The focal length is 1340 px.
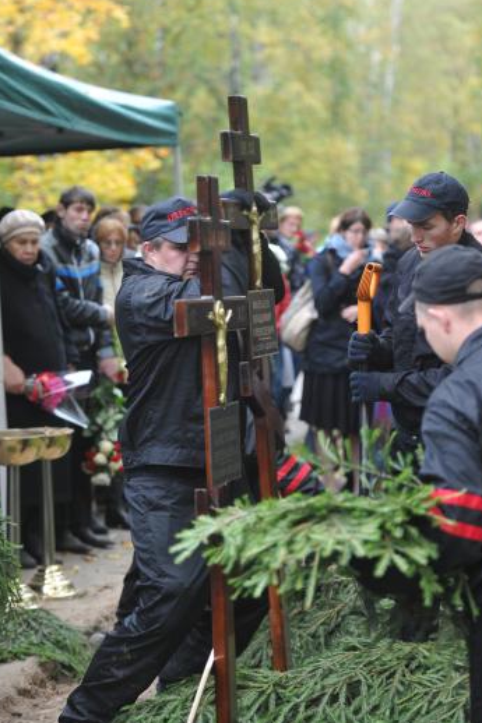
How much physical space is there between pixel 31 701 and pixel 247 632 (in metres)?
1.21

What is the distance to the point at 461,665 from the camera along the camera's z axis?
5286 mm

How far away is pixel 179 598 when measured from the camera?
16.1 feet

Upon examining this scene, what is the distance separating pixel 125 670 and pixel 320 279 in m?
5.53

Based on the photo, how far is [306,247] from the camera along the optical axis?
1352 cm

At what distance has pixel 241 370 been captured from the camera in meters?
5.07

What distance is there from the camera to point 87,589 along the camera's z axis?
8.04m

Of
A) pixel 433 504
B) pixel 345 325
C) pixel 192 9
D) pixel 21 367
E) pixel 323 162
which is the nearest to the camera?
pixel 433 504

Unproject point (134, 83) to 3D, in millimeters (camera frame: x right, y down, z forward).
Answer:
(-1890, -4964, 23767)

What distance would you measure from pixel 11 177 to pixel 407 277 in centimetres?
1182

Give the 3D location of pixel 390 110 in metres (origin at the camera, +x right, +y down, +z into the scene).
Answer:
(4.79, -8.03, 42.90)

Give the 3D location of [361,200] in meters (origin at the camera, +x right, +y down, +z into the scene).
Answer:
(3.39, -4.55, 37.80)

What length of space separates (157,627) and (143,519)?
40 centimetres

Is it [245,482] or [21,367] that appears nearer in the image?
[245,482]

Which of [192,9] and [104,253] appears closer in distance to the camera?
[104,253]

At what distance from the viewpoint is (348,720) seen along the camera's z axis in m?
5.07

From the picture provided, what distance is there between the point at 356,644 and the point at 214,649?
120 cm

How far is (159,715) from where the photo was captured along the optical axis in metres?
5.07

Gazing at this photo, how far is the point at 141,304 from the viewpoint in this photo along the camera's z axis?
500 cm

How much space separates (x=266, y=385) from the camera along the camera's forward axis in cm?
555

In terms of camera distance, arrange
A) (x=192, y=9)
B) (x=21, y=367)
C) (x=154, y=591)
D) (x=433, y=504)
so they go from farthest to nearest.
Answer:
(x=192, y=9) > (x=21, y=367) > (x=154, y=591) > (x=433, y=504)

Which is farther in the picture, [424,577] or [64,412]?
[64,412]

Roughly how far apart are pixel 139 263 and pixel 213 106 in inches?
932
